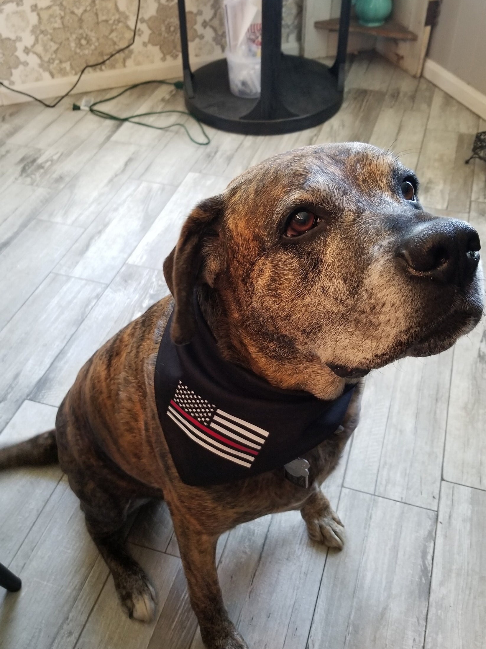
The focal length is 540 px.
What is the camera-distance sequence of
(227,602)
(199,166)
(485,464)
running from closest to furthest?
(227,602) → (485,464) → (199,166)

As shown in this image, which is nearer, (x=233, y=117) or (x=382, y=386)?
(x=382, y=386)

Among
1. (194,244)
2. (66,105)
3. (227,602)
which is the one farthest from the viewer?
(66,105)

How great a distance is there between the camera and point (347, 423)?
1.33 meters

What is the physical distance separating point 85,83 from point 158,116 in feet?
2.34

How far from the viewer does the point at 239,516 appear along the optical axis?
1.22 meters

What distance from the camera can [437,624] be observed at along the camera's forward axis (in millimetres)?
1479

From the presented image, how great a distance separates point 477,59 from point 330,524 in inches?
124

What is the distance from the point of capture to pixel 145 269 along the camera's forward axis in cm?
258

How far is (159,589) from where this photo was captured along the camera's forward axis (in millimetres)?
1559

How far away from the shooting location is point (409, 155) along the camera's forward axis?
321 centimetres

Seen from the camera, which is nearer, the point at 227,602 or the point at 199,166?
the point at 227,602

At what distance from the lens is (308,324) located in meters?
1.09

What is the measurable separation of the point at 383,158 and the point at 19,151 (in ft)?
9.37

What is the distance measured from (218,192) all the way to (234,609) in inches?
84.6

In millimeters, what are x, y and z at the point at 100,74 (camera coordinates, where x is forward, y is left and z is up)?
(3921, 1026, 1796)

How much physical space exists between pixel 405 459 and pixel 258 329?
3.27ft

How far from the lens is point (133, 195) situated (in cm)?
303

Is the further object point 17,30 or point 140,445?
point 17,30

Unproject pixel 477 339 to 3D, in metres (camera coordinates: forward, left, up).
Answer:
(2.21, -0.95, -0.06)

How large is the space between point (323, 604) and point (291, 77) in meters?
3.45

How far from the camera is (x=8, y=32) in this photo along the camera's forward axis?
142 inches

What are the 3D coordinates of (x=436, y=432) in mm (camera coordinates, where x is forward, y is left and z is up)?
(1927, -688, -384)
